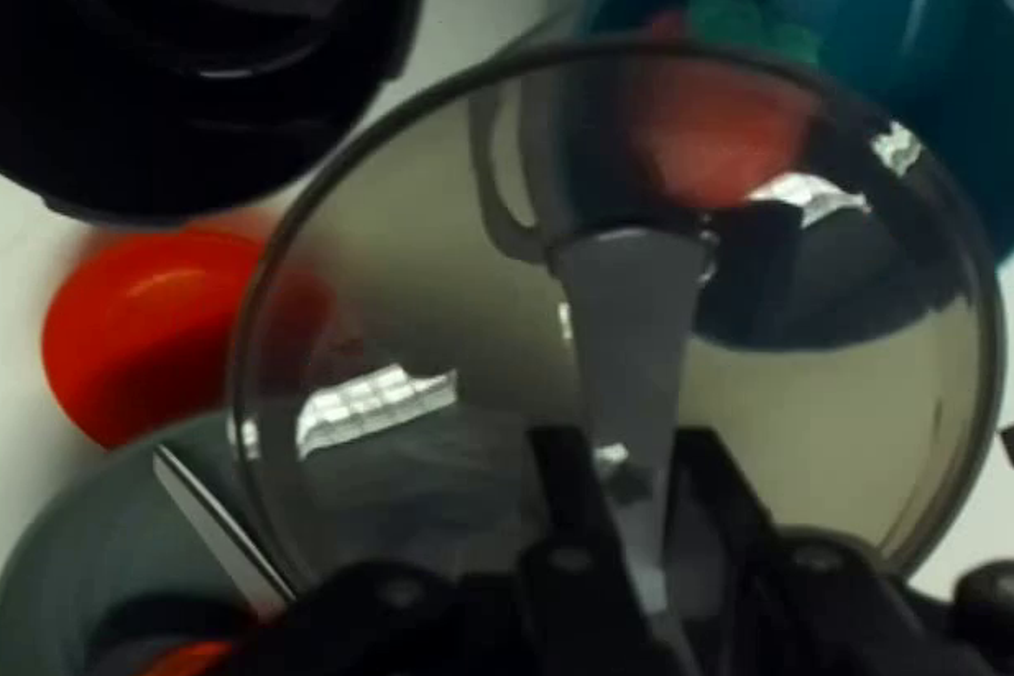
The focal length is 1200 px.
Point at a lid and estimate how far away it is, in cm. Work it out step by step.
Pixel: (612, 152)
Endpoints: (246, 317), (998, 298)
Apparent size = sqrt((998 - 246)^2 + (317 - 298)^2) = 752 px
Physical size ≈ 10.8 cm
Distance = focal length * physical size / apparent size = 1200 * 10.8 / 752 = 17.2 cm
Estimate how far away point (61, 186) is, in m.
0.26
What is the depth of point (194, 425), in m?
0.34
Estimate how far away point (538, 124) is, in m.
0.16
